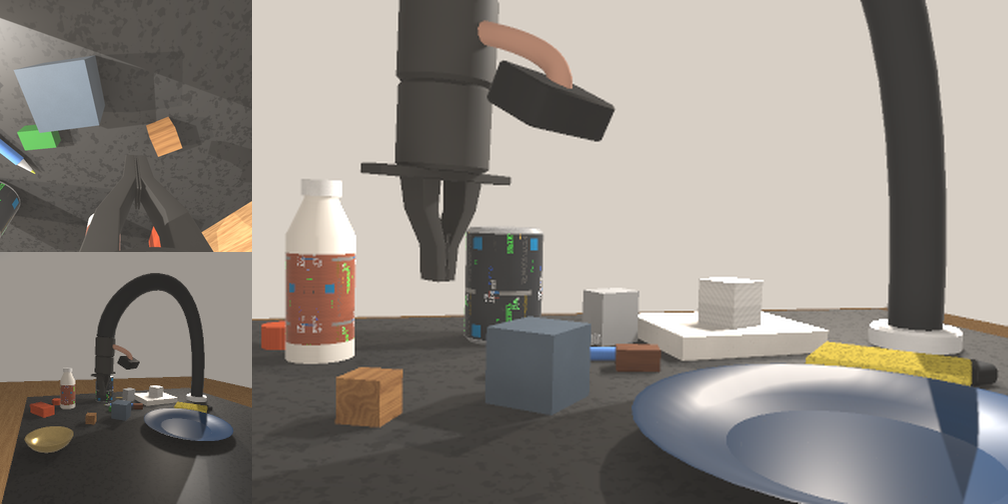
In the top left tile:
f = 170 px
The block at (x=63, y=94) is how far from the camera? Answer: 0.127 m
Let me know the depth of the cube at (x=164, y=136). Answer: 0.172 m
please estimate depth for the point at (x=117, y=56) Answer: 0.163 m
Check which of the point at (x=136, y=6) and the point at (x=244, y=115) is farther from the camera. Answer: the point at (x=244, y=115)
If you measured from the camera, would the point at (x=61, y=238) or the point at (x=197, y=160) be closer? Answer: the point at (x=197, y=160)
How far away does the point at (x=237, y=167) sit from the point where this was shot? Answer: 0.226 m
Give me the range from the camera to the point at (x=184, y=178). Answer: 0.233 m
